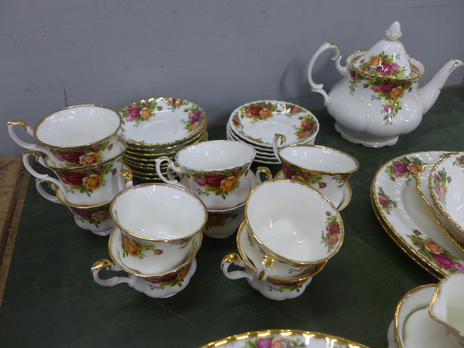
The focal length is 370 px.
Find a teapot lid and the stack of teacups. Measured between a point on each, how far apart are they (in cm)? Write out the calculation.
Teapot lid: pixel (387, 57), depth ≈ 49.3 cm
Stack of teacups: pixel (80, 161), depth ≈ 38.0 cm
Gap across the image ≈ 38.6 cm
Depth gap = 49.3 - 38.0 = 11.3 cm
Total distance = sqrt(gap across the image^2 + depth gap^2) = sqrt(38.6^2 + 11.3^2) = 40.2 cm
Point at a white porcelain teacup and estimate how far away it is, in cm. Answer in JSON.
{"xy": [74, 135], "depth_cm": 42.8}
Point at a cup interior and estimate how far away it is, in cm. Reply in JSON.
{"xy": [158, 211], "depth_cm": 38.1}
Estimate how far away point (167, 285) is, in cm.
35.3
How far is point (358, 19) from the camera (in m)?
0.591
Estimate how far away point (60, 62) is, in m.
0.483
